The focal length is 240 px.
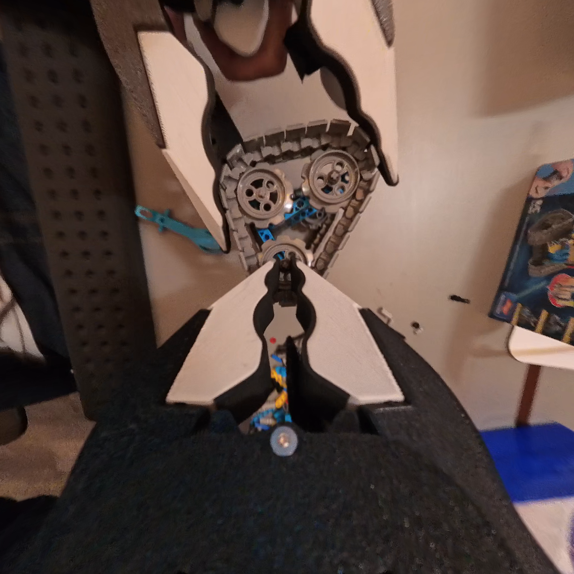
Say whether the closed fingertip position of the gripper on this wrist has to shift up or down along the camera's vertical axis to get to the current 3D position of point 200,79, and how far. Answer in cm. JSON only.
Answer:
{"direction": "up", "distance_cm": 7.6}

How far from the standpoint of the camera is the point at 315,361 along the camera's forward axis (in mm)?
74

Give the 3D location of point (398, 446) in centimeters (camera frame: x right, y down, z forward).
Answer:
(2.3, 3.4, 5.1)

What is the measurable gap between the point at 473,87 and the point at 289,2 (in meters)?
0.252

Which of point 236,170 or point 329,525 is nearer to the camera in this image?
point 329,525

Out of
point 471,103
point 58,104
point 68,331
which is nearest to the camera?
point 58,104

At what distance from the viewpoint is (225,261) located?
0.291 m

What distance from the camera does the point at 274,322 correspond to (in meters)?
0.309

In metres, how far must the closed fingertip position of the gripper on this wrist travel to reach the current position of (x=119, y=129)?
0.249

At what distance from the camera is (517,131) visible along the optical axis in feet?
0.876

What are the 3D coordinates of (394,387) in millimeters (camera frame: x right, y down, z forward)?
(30, 28, 66)

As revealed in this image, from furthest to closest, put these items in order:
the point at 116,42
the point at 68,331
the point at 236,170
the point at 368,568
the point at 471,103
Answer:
the point at 68,331 > the point at 471,103 > the point at 236,170 > the point at 116,42 > the point at 368,568

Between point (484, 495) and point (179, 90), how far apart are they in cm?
16.5

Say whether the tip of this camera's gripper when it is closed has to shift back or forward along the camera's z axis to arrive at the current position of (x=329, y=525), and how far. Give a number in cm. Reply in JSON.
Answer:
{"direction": "back", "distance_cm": 11.2}

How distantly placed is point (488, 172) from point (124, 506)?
387 millimetres

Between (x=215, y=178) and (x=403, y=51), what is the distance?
27.3cm

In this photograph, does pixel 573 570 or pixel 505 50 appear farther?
pixel 573 570

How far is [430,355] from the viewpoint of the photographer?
1.062 ft

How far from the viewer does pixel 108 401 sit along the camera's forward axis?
304 millimetres

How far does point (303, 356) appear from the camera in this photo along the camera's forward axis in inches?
2.96

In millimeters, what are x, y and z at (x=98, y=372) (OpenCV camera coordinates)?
(-231, 105, 295)

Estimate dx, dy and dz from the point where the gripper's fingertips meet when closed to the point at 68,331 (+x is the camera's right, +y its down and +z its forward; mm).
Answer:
(-255, 67, 131)

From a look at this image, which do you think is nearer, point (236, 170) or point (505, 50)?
point (236, 170)

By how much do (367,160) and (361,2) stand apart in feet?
0.208

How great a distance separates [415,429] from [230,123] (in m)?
0.202

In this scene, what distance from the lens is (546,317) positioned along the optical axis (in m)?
0.259

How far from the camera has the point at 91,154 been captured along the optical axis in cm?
24.4
